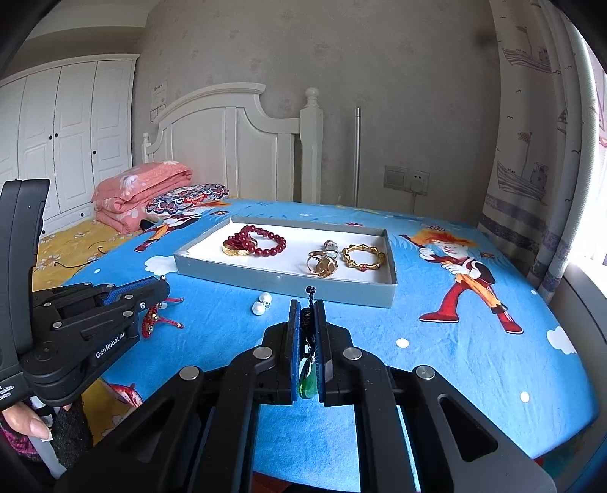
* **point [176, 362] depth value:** 7 inches
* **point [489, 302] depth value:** 9 inches
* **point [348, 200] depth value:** 37 inches
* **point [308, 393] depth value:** 4 inches
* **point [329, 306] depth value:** 10 inches
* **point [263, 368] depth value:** 3 inches
